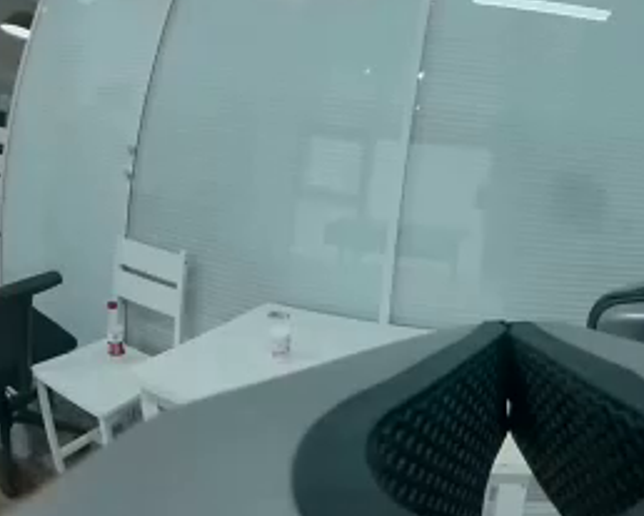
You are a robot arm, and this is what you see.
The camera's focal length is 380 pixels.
Next, the distance between the surface at (x=475, y=103) and the surface at (x=408, y=322). A rough figure will do.
=> about 72cm
Camera distance of the surface at (x=475, y=103)? A rough figure will do.
=> about 101cm
From the camera's point of view, is the surface at (x=505, y=233) or the surface at (x=408, y=322) farther away?
=> the surface at (x=408, y=322)
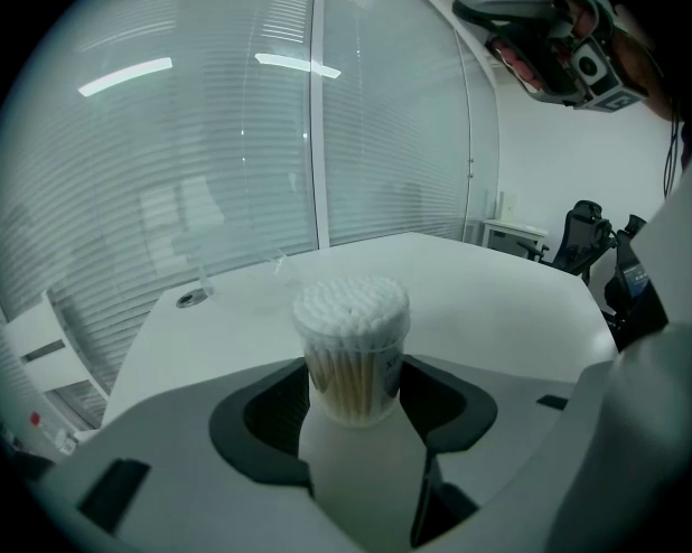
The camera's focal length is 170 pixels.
Next, the distance between the surface at (x=301, y=279) and the surface at (x=225, y=308). A rough figure will do.
=> about 13cm
Camera distance of the surface at (x=497, y=208)? A rough figure will do.
=> about 132cm
From the camera's point of view, is the lidless cotton swab tub at (x=351, y=349) or the surface at (x=196, y=283) farther away?
=> the surface at (x=196, y=283)
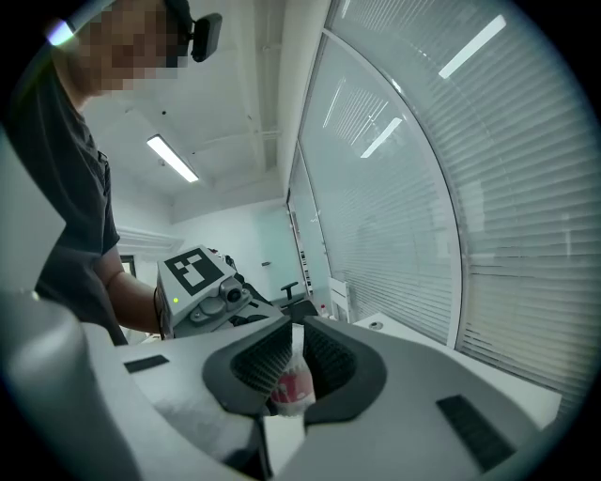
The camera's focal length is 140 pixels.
Next, the distance between the surface at (x=211, y=172) and the surface at (x=187, y=149). A rough figure will do.
=> about 98cm
Camera distance of the surface at (x=254, y=195)? A rough figure will do.
=> about 333cm
From the camera's point of view, is the surface at (x=211, y=172) or the surface at (x=192, y=165) farther away?
=> the surface at (x=211, y=172)
